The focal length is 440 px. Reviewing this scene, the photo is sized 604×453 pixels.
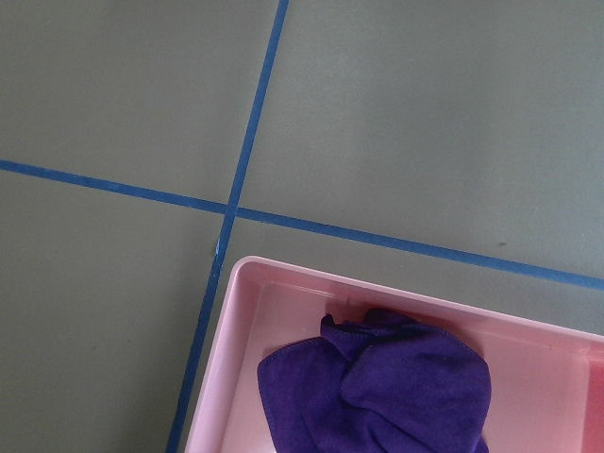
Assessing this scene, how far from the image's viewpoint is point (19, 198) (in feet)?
1.426

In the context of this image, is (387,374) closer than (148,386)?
Yes

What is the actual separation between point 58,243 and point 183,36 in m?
0.249

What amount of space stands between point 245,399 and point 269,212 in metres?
0.172

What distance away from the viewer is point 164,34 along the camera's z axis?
465mm

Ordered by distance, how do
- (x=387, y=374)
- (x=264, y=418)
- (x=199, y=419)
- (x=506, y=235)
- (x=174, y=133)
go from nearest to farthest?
1. (x=199, y=419)
2. (x=387, y=374)
3. (x=264, y=418)
4. (x=506, y=235)
5. (x=174, y=133)

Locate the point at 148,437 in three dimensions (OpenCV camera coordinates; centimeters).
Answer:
(-13.8, 18.9, 38.8)

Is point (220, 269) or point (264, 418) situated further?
point (220, 269)

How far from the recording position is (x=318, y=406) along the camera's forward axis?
0.369m

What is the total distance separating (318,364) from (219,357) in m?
0.107

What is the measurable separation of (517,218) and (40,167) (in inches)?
18.66

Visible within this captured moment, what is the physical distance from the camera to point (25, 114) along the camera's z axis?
45.2cm

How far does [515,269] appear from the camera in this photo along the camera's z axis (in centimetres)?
40.7

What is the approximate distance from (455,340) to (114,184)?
350 mm

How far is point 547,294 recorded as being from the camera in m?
0.401

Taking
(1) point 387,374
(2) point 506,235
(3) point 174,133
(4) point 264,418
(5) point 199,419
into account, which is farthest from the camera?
(3) point 174,133

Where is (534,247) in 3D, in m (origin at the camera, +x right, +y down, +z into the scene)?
(0.218, 0.021, 0.410)

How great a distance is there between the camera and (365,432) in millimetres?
343

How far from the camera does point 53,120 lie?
45.0cm

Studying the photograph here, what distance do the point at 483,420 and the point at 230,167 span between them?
1.021ft

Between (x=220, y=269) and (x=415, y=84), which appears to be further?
(x=415, y=84)

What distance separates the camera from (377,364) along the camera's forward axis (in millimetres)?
361

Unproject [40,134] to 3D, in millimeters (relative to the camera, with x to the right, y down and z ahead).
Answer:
(-270, -93, 447)
